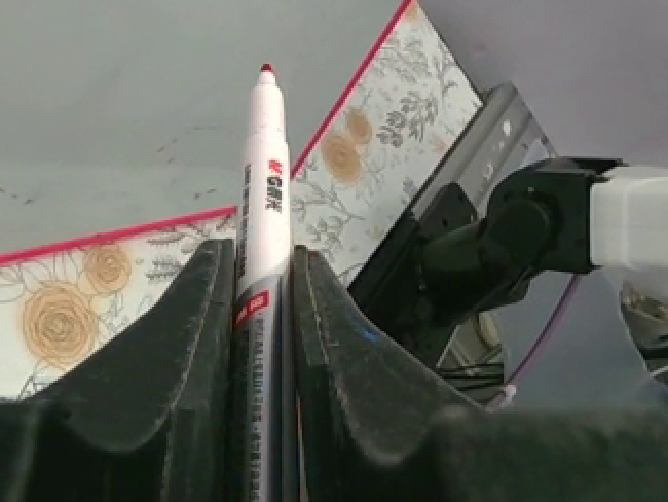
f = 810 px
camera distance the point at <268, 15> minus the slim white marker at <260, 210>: 0.20 m
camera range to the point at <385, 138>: 0.63 m
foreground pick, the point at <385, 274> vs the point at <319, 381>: the point at <319, 381>
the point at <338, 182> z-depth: 0.57 m
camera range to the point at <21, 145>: 0.31 m
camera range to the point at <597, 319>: 0.79 m
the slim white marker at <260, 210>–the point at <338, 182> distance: 0.42 m
